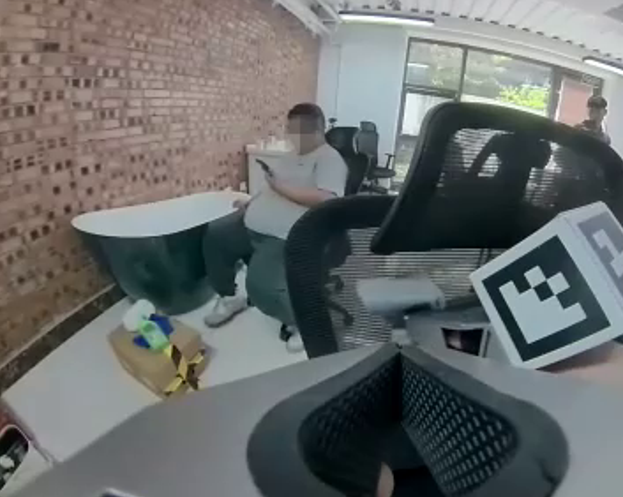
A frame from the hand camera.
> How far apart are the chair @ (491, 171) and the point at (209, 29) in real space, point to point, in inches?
92.9 inches
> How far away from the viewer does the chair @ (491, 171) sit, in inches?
7.7 inches
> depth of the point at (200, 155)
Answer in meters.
2.081 meters
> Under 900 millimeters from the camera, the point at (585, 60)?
No
